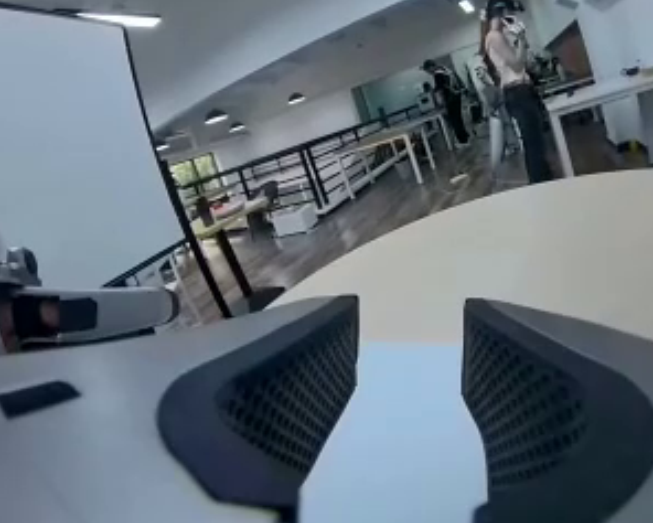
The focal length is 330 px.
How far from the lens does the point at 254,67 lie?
12.910ft

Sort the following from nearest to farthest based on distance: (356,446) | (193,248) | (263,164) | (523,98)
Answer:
(356,446), (193,248), (523,98), (263,164)

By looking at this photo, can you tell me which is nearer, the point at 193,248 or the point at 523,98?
the point at 193,248

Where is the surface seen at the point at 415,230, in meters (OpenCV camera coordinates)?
(0.212, -0.068, 0.793)

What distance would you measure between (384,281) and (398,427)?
15.29 inches

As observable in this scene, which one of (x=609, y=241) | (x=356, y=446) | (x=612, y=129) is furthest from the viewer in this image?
(x=612, y=129)

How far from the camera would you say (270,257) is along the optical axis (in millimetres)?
3757

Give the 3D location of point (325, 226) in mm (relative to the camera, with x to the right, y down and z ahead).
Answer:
(-19, -412, 4059)

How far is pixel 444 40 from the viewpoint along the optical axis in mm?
3790

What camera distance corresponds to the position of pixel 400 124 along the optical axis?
4.45 m

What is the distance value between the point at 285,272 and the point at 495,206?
258.6 cm

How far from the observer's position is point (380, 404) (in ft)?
0.99

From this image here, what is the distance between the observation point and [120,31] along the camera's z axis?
106.6 centimetres

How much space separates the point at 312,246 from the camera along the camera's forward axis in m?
3.58

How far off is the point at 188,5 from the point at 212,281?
4855 millimetres

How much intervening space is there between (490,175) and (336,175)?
222.3cm

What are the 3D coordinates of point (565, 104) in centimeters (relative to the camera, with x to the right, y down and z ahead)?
(142.6, -86.4, 150.5)

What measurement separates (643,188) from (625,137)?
2.79 meters

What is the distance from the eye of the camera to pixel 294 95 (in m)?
4.86

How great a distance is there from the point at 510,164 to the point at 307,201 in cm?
263.0

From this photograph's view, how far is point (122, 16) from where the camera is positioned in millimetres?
2744

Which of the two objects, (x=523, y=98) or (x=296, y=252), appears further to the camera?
(x=296, y=252)

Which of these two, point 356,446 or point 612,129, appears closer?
point 356,446
